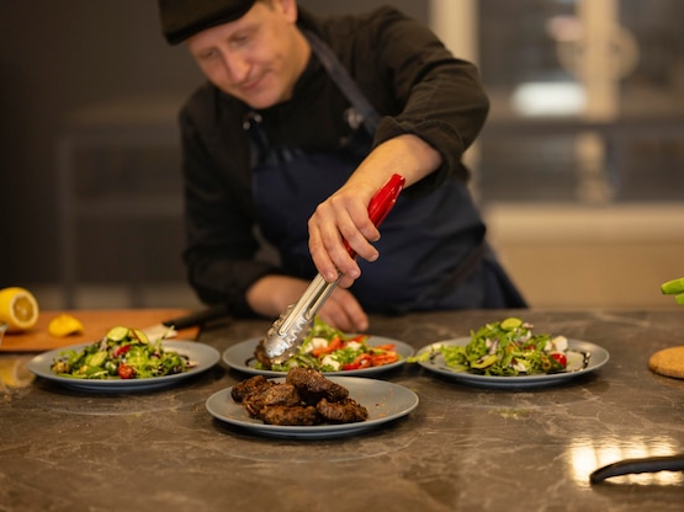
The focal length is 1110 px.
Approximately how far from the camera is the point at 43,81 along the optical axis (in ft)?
17.6

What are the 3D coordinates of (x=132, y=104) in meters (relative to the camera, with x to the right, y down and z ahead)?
(-1.02, -0.74, 5.42)

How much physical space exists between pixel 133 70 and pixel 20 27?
0.57 metres

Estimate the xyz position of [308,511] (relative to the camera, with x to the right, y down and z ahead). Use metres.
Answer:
(-0.04, 0.28, 1.22)

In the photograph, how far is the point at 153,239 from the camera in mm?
5559

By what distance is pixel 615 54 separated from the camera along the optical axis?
5.66 metres

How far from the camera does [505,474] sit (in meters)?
1.33

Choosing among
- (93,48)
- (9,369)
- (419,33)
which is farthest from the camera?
(93,48)

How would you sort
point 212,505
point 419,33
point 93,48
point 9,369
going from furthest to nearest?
point 93,48 → point 419,33 → point 9,369 → point 212,505

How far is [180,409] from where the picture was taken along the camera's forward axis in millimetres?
1677

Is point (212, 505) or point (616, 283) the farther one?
point (616, 283)

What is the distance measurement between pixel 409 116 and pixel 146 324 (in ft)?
2.39

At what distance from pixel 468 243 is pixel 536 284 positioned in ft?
9.82

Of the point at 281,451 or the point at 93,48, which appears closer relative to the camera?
the point at 281,451

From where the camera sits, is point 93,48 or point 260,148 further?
point 93,48

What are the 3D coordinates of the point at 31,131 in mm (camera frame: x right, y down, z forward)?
(-1500, -604, 5390)

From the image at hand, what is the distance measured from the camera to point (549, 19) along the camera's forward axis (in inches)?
224

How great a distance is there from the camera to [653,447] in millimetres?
1423

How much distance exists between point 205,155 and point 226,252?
0.79ft

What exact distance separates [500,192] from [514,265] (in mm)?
682

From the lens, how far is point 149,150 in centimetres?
546

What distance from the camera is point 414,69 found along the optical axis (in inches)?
93.0

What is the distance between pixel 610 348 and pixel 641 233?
393 centimetres
